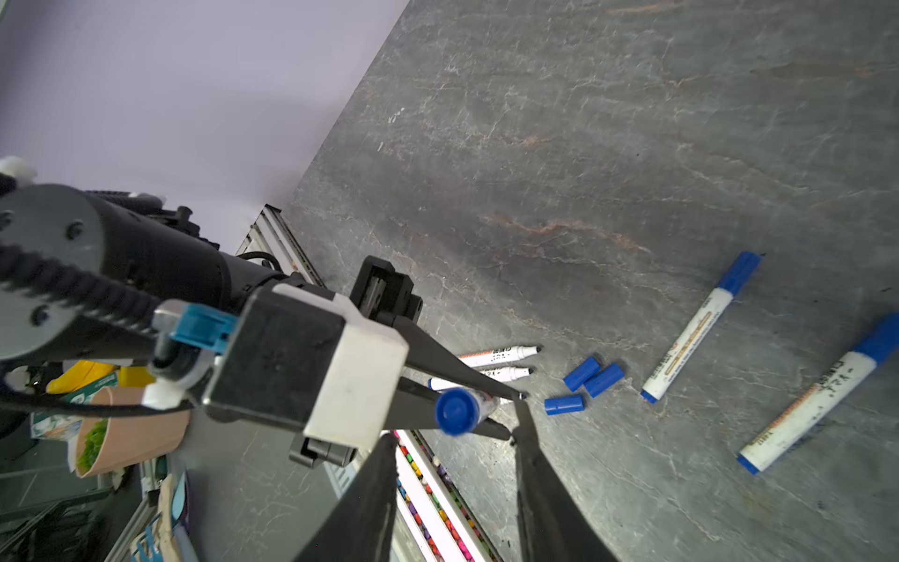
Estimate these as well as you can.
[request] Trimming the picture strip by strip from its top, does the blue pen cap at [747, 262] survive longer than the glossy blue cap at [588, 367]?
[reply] no
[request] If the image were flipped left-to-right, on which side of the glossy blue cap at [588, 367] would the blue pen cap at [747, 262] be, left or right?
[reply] left
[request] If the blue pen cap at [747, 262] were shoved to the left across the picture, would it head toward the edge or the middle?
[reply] the middle
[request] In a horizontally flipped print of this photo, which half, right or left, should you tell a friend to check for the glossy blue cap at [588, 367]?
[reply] left
